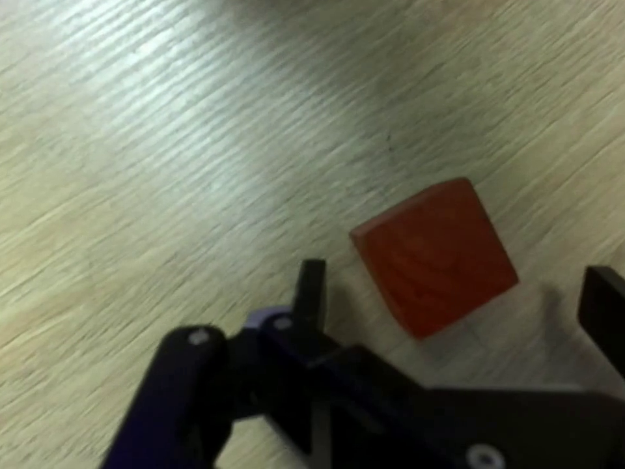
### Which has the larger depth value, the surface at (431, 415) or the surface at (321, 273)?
the surface at (321, 273)

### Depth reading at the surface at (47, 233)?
~0.180 metres

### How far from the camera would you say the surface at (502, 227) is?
~0.185 metres

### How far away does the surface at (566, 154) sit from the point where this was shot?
~0.185 metres

